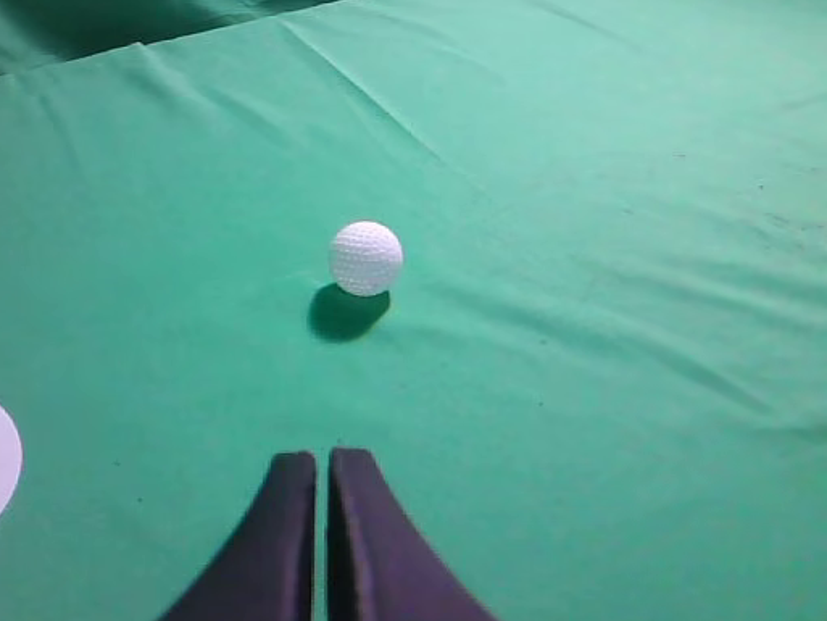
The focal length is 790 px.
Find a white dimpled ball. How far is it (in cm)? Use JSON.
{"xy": [366, 257], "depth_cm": 41.0}
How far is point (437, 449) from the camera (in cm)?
35.6
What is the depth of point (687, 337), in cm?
40.1
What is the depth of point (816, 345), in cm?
39.3
